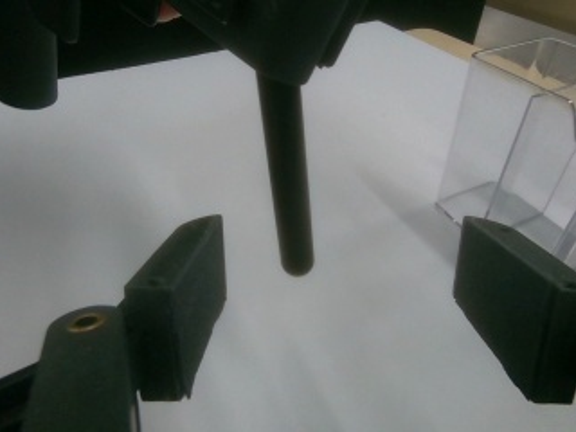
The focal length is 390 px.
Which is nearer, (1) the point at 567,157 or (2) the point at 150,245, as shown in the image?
(1) the point at 567,157

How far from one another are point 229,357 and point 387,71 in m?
0.360

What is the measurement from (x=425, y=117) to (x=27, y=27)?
0.304m

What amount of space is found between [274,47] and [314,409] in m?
0.149

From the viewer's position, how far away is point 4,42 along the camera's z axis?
0.483 ft

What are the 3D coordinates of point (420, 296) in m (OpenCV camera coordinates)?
(0.073, 0.044, 0.211)

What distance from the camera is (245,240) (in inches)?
9.81

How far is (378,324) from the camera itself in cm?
19.9

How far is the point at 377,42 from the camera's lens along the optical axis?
0.496 metres

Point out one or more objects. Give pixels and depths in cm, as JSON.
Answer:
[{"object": "thin dark handle", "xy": [285, 171], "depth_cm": 11.3}]

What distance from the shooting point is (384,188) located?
0.922 feet

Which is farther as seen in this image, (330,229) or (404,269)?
(330,229)

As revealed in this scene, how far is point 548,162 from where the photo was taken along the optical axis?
6.84 inches

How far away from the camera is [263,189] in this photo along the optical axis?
0.285 m

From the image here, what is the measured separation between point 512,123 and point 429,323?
10.8 centimetres

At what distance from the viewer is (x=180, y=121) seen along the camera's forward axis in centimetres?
36.3

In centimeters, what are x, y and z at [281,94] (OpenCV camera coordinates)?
(-0.1, -3.2, 10.2)

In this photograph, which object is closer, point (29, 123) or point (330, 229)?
point (330, 229)
